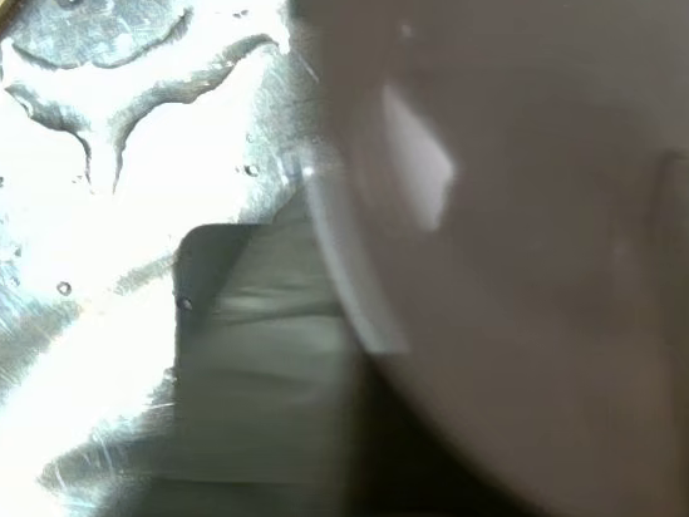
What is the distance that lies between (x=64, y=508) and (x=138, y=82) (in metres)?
0.073

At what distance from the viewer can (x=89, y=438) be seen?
145 mm

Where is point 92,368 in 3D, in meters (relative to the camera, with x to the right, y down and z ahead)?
(-0.042, 0.018, 0.143)

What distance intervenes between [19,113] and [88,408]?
50 mm

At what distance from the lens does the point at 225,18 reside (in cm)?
13.3

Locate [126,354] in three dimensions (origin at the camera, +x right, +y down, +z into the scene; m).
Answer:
(-0.036, 0.016, 0.142)

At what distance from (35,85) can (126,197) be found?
22mm

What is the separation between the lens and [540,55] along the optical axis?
12.7cm

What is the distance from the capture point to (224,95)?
0.444ft

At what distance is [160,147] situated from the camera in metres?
0.136

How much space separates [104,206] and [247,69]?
0.106 feet

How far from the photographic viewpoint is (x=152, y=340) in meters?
0.141

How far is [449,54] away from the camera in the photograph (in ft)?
0.419

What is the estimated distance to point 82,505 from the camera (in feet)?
0.480

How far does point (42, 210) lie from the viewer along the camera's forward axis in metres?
0.138

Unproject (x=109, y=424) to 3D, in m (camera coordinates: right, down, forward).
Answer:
(-0.039, 0.028, 0.144)
